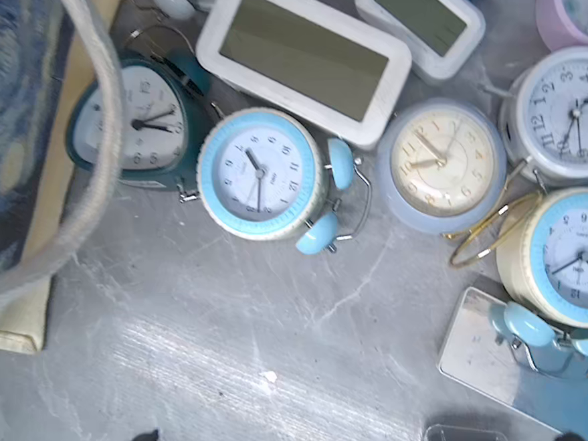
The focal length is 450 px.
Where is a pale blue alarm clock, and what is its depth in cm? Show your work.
Location: (259, 171)
Edges: (256, 239), (302, 124)
Size in the image = sqrt((302 - 256)**2 + (239 - 124)**2) = 124 px
Physical size ~ 7.6 cm
Depth = focal length * physical size / size in the image = 450 * 7.6 / 124 = 27.6 cm
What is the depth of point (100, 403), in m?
0.346
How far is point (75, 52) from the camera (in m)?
0.295
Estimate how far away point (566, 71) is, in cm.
30.5
